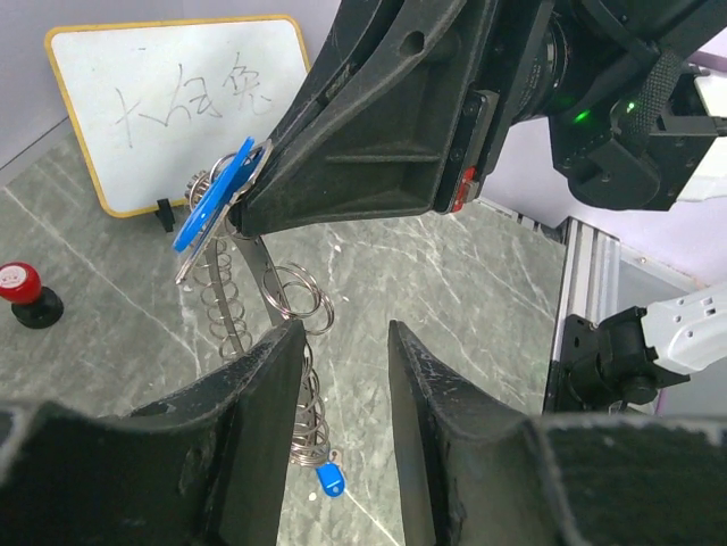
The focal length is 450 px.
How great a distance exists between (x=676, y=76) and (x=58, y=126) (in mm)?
679

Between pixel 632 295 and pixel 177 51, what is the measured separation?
724 mm

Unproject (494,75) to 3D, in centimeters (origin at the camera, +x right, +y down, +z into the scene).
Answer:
(5.1, -7.6, 16.9)

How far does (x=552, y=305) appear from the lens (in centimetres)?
63.7

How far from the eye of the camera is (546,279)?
0.660m

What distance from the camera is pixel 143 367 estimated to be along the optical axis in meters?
0.460

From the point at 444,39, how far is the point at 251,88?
0.489 meters

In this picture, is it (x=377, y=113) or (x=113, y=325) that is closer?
(x=377, y=113)

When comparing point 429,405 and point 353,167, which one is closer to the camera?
point 429,405

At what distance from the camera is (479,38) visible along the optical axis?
5.90 inches

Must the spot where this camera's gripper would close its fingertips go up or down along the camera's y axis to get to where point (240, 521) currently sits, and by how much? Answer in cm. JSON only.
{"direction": "down", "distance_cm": 2.4}

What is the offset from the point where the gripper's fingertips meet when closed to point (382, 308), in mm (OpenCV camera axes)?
(24, 23, 416)

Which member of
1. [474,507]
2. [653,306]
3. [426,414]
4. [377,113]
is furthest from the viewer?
[653,306]

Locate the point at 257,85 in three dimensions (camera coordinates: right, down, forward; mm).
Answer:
(-137, -248, 579)

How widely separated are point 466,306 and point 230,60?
441 millimetres

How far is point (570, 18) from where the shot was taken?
0.200m

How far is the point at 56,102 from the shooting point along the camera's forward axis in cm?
58.3

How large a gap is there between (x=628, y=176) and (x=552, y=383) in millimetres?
398

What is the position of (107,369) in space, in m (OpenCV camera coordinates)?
(-0.261, 0.095, 0.451)

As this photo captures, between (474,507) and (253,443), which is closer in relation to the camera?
(474,507)

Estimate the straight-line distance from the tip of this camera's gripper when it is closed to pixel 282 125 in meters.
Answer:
0.076

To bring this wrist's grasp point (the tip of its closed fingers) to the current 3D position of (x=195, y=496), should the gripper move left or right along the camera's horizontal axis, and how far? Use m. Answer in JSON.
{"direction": "left", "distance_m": 0.024}

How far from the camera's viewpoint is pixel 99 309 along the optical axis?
0.479 metres

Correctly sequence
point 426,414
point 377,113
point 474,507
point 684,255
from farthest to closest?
point 684,255 → point 377,113 → point 426,414 → point 474,507

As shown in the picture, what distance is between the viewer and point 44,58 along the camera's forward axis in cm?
54.2

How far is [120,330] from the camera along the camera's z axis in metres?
0.474

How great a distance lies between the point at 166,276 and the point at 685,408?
2.300ft
